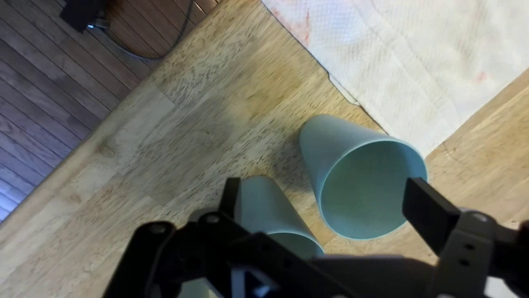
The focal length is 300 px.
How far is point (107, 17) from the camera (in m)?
1.069
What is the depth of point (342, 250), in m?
0.422
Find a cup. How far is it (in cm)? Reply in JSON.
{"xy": [361, 162], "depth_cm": 30.8}
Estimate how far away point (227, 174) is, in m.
0.350
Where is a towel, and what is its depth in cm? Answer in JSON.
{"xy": [419, 58], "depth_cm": 32.9}
